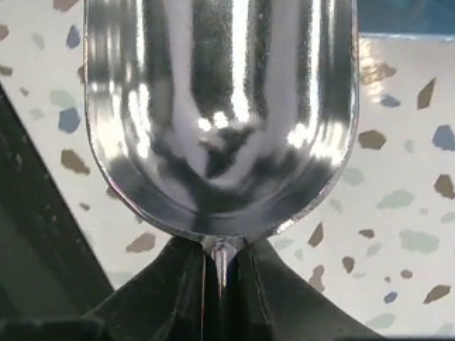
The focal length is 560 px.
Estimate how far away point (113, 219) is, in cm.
33.2
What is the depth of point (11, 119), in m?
0.30
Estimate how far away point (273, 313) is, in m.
0.08
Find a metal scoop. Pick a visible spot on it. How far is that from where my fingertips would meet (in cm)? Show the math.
Where the fingertips would meet: at (221, 226), depth ≈ 14.9 cm
Metal scoop: at (223, 97), depth ≈ 11.2 cm
Forward = object depth - fingertip depth = 11.2 - 14.9 = -3.7 cm
Right of the fingertips ≈ 0.1 cm
Down from the fingertips ≈ -3.0 cm
Total distance = √(forward² + right² + down²) = √((-3.7)² + 0.1² + (-3.0)²) = 4.8 cm
